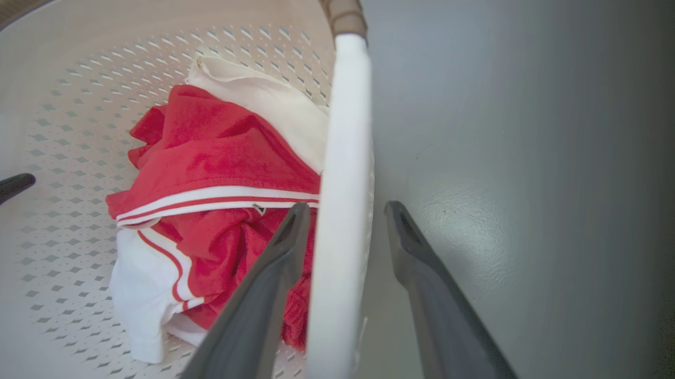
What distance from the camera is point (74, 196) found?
22.4 centimetres

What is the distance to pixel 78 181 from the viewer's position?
0.736ft

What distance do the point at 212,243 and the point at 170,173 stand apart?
0.060 m

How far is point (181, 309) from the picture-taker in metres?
0.190

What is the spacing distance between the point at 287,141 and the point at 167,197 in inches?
3.78

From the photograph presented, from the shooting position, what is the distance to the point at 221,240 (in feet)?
0.625

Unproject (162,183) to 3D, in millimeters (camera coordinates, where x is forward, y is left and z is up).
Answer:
(187, 129, 3)

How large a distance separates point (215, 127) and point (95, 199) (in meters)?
0.149

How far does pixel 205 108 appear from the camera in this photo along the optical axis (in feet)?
0.669

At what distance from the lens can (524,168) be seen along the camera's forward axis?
0.192m

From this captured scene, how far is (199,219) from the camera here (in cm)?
19.2

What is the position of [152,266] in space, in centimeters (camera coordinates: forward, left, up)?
(19.6, 14.4, -6.1)

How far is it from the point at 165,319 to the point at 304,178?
15.0 centimetres

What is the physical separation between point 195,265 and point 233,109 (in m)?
0.125

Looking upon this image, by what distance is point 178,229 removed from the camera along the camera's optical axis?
19.9cm

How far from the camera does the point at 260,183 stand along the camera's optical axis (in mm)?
188

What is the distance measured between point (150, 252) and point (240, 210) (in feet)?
0.273

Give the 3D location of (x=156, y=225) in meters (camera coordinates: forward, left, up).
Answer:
(0.205, 0.146, -0.031)
